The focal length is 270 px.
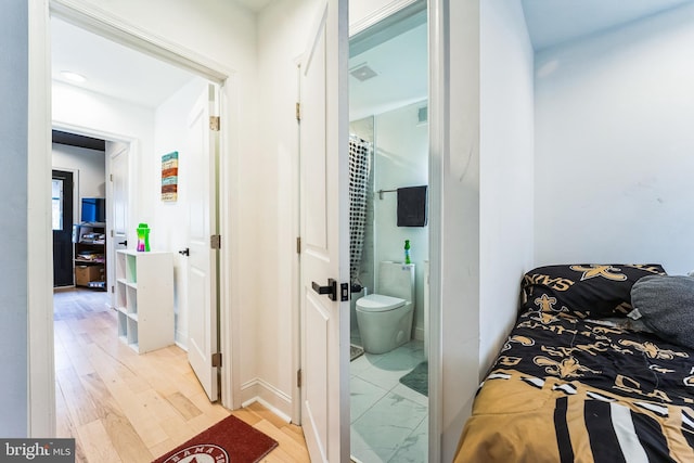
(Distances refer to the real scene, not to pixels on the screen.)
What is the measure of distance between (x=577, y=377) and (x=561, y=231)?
5.01 feet

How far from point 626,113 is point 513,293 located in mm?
1474

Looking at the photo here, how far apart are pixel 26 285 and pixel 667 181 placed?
290 centimetres

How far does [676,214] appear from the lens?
1.63 meters

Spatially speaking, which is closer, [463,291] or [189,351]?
[463,291]

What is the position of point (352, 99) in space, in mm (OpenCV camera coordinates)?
(60, -1324, 2674)

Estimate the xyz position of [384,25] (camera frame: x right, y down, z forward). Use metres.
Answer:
(0.17, -0.96, 1.24)

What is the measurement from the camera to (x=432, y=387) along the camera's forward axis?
1028 mm

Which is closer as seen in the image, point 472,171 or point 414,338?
point 472,171

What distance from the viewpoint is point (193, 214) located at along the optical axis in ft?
6.86

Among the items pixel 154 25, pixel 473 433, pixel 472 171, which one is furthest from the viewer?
pixel 154 25

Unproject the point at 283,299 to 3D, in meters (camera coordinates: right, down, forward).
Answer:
(-0.39, 0.43, 1.66)

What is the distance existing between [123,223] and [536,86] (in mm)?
4680

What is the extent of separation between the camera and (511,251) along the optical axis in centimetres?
144

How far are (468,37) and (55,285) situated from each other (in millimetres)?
7233

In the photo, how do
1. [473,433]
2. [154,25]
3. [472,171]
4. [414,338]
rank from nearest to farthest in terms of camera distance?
1. [473,433]
2. [472,171]
3. [154,25]
4. [414,338]

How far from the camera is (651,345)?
111 cm

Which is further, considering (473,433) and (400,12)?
(400,12)

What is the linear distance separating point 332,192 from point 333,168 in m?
0.08

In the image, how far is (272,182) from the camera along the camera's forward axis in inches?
69.0

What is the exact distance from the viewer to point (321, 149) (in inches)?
42.8

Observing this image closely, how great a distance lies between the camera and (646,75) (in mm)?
1723

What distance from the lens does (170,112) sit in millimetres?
2896
